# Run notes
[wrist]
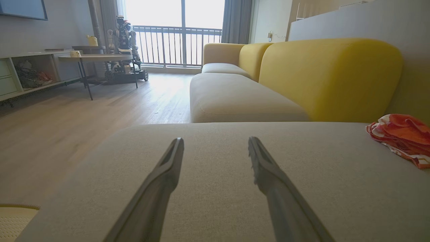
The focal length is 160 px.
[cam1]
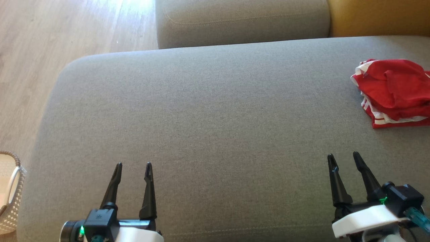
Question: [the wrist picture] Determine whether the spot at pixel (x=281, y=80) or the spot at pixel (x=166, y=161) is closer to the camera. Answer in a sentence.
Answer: The spot at pixel (x=166, y=161) sits closer.

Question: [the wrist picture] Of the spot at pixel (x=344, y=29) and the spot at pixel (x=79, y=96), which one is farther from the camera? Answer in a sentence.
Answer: The more distant is the spot at pixel (x=79, y=96).

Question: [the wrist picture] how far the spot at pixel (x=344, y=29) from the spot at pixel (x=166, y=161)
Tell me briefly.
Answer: Approximately 141.9 cm.

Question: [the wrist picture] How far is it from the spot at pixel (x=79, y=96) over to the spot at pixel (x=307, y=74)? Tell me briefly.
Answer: Estimated: 248.0 cm.

